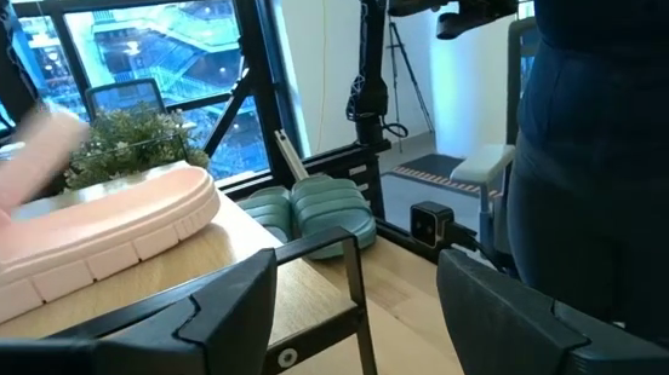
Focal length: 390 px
(1) In this picture, how far from the camera is the surface at (239, 269)?
Solution: Around 8.9 cm.
(2) Give me the range from the camera to the surface at (130, 46).
Solution: 306.8 cm, roughly.
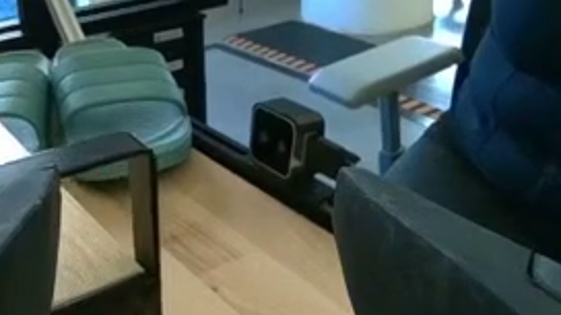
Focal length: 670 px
(3) In this picture, how far from the camera is the surface at (159, 141)?
Solution: Around 50.3 cm.
(4) Give me the range from the camera to the surface at (306, 196).
Solution: 47.8 cm, roughly.
